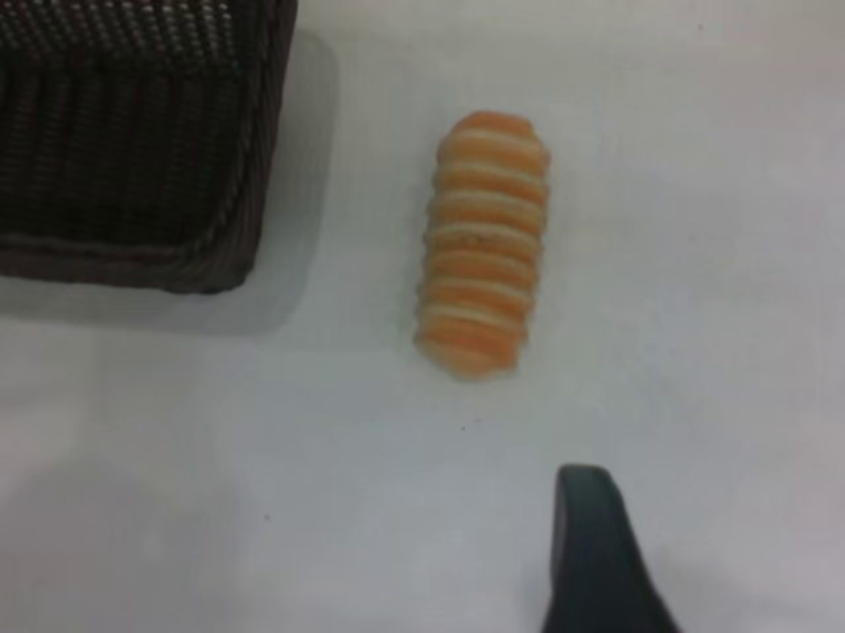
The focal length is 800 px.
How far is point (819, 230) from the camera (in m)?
0.445
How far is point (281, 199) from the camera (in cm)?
47.5
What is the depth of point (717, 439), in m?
0.414
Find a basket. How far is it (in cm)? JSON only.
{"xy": [139, 104], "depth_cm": 49.1}
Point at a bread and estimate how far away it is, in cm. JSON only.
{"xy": [489, 205], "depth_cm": 41.8}
